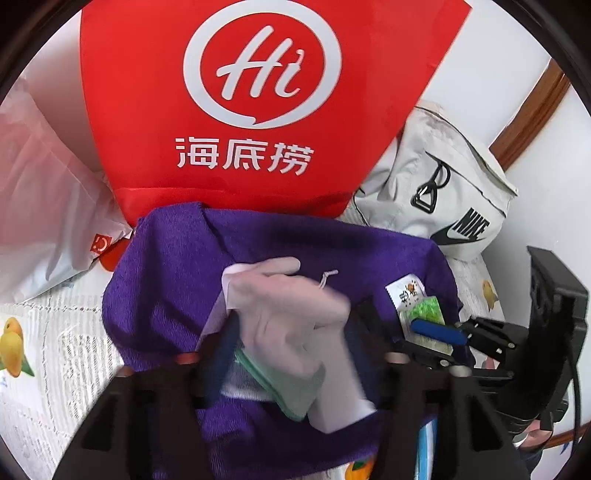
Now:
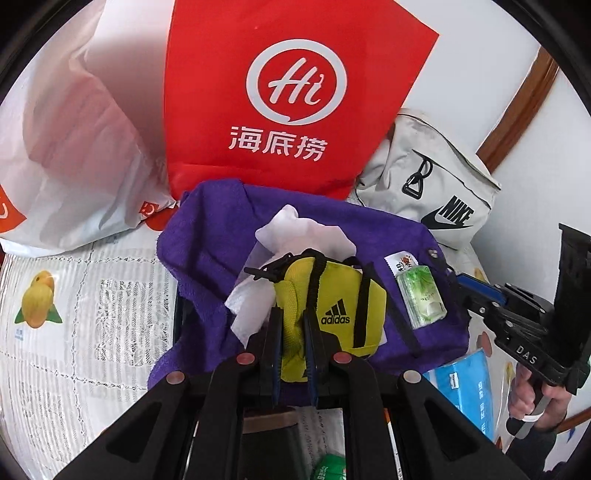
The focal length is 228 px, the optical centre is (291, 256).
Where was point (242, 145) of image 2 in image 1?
[194, 161]
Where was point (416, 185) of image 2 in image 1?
[429, 197]
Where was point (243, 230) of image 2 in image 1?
[207, 269]
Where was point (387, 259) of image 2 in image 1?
[389, 288]
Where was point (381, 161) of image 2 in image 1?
[386, 165]
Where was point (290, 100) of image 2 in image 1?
[253, 93]
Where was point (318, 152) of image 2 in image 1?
[302, 163]
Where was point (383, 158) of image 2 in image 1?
[389, 162]
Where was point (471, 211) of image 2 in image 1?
[487, 224]
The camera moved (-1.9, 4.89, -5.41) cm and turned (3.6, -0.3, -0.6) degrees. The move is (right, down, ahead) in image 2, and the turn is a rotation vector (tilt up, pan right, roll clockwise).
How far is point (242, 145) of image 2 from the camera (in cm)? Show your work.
Match in image 1: (194, 161)
Lens distortion: too large to triangulate
Estimated depth ≈ 19.7 cm
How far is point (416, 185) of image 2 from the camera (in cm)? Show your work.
Match in image 1: (429, 197)
Lens distortion: too large to triangulate
Estimated depth ≈ 28.2 cm
